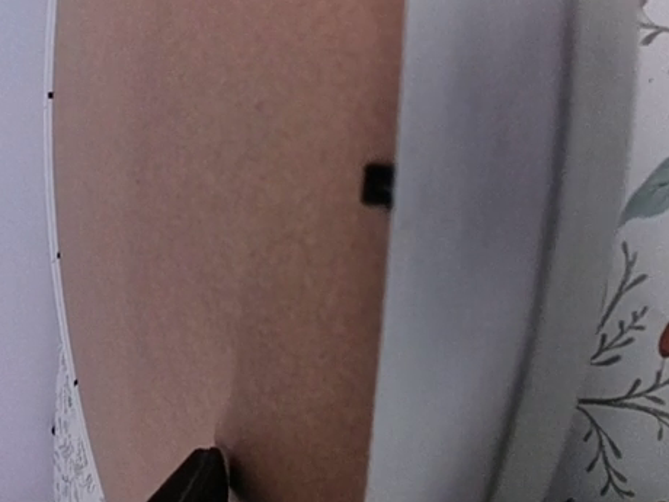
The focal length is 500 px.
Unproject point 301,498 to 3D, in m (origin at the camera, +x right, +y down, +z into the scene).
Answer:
(-0.006, 0.043, 0.078)

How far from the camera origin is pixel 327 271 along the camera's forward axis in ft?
0.225

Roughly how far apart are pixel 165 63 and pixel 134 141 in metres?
0.029

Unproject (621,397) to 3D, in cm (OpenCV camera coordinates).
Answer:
(6.8, 3.6, 10.2)

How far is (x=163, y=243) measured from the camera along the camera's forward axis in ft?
0.378

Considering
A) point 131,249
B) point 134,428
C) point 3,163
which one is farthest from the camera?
point 3,163

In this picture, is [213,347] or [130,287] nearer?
[213,347]

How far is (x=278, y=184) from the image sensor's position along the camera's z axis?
0.250 feet

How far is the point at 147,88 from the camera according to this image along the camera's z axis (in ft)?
0.385

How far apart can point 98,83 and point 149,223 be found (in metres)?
0.072

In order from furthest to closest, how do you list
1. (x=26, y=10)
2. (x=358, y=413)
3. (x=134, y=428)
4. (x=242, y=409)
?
(x=26, y=10), (x=134, y=428), (x=242, y=409), (x=358, y=413)

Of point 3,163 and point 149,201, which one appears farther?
point 3,163

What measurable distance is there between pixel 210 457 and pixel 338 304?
0.047m

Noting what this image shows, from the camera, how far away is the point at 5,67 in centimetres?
43.8

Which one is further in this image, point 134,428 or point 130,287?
point 134,428

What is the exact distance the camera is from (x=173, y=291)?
0.371 feet

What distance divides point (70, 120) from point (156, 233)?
4.75 inches

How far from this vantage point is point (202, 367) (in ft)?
0.340

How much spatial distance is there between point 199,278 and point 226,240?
15mm

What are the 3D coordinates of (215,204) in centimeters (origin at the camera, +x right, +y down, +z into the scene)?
(-2.3, -0.9, 9.2)

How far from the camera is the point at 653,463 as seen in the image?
0.307 feet

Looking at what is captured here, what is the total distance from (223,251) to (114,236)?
0.077 metres

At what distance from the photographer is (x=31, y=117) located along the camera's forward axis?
1.573 ft
